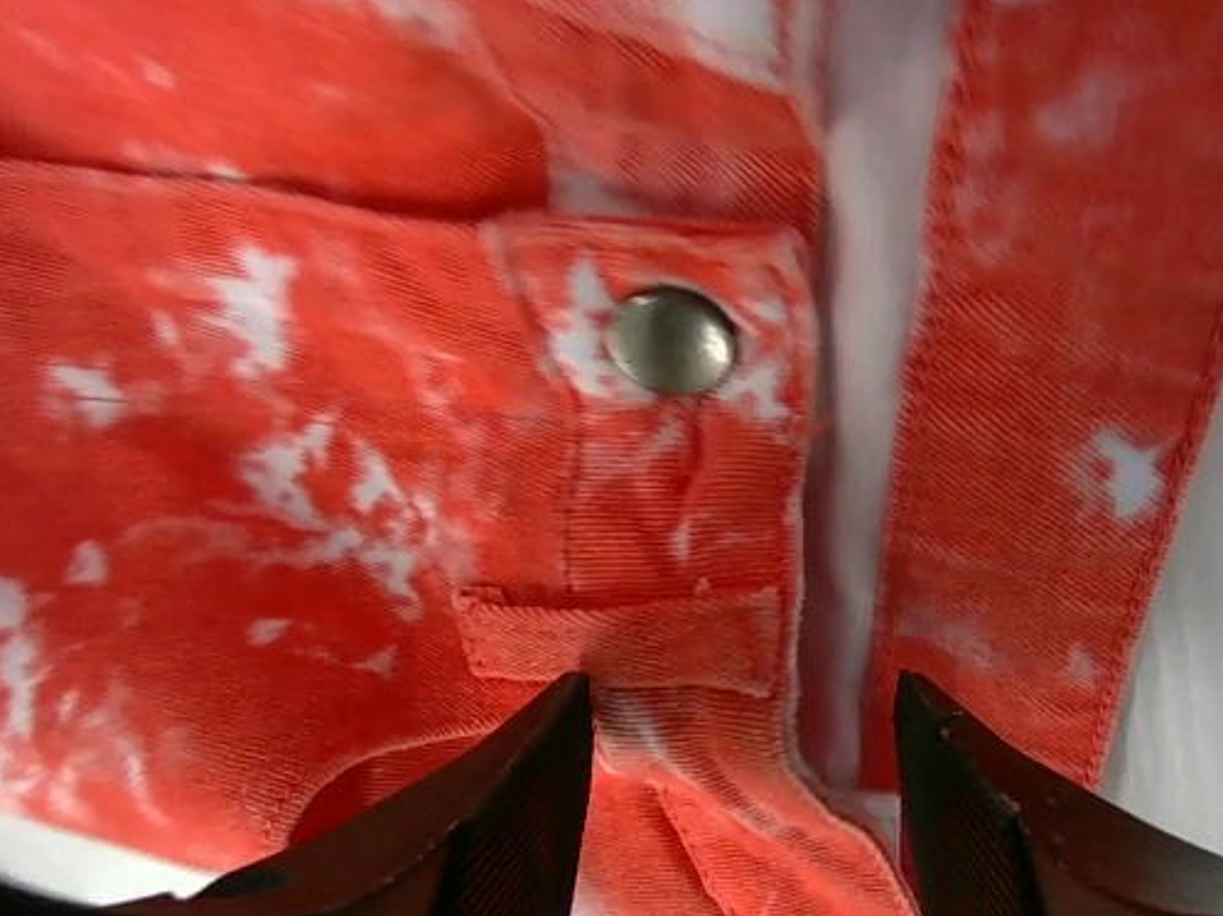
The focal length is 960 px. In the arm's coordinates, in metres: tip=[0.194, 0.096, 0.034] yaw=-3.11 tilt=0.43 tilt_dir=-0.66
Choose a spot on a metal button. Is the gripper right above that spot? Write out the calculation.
Metal button: pixel (671, 340)
Going straight down, the gripper lands at: (739, 694)
Gap right in the image ≈ -0.010 m
Gap up in the image ≈ 0.053 m
Image right, in the arm's axes = (cos(yaw), sin(yaw)) = (cos(-3.11), sin(-3.11)) = (-1.000, -0.032)
Image up, in the arm's axes = (-sin(yaw), cos(yaw)) = (0.032, -1.000)
Move = gap right × image right + gap up × image up = -0.010 × (-1.000, -0.032) + 0.053 × (0.032, -1.000) = (0.012, -0.053) m
Target = tip + move = (0.194, 0.096) + (0.012, -0.053) = (0.206, 0.043) m
Distance to move = √(0.012² + (-0.053)²) = 0.054 m
Lined up (within 0.02 m)? 0.054 ≥ 0.02, so no
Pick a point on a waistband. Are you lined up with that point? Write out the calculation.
Waistband: pixel (708, 779)
Going straight down, the gripper lands at: (739, 694)
Gap right in the image ≈ -0.002 m
Gap up in the image ≈ -0.011 m
Image right, in the arm's axes = (cos(yaw), sin(yaw)) = (cos(-3.11), sin(-3.11)) = (-1.000, -0.032)
Image up, in the arm's axes = (-sin(yaw), cos(yaw)) = (0.032, -1.000)
Move = gap right × image right + gap up × image up = -0.002 × (-1.000, -0.032) + (-0.011) × (0.032, -1.000) = (0.002, 0.011) m
Target = tip + move = (0.194, 0.096) + (0.002, 0.011) = (0.196, 0.107) m
Distance to move = √(0.002² + 0.011²) = 0.011 m
Lined up (within 0.02 m)? 0.011 < 0.02, so yes
